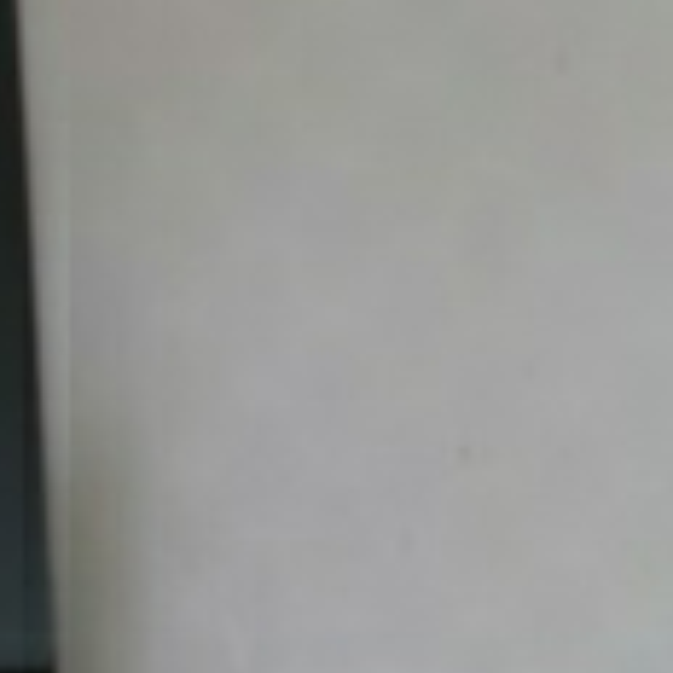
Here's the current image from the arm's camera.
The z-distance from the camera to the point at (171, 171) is 65 mm.
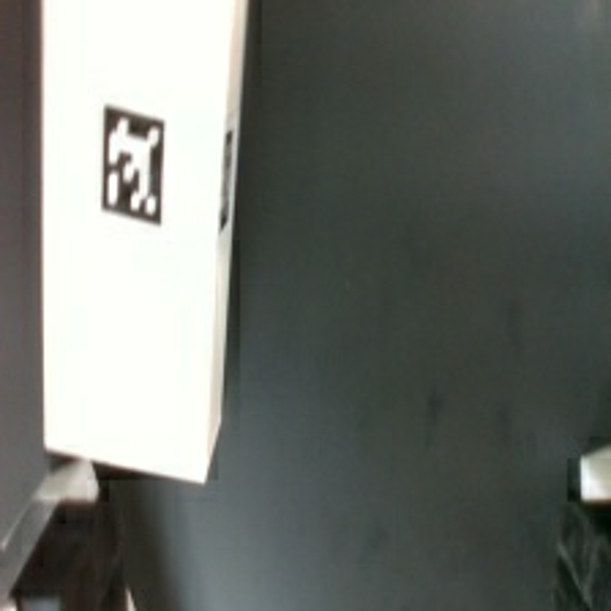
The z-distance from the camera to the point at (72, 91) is 137 mm.
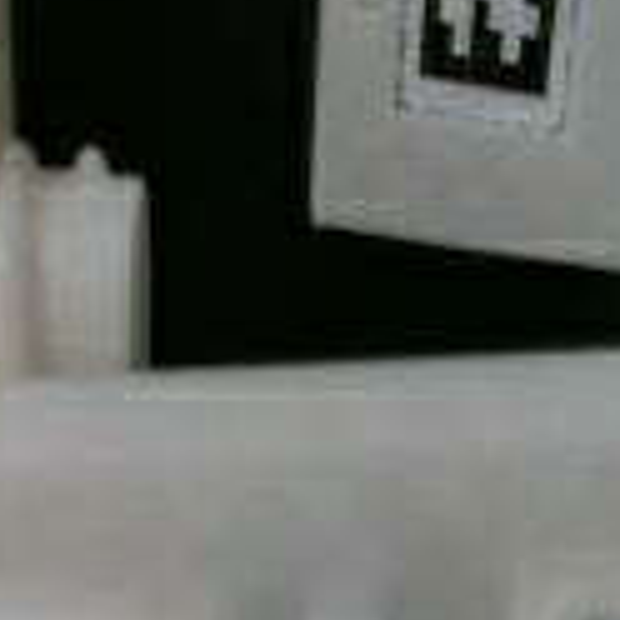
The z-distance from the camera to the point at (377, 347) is 142 mm.
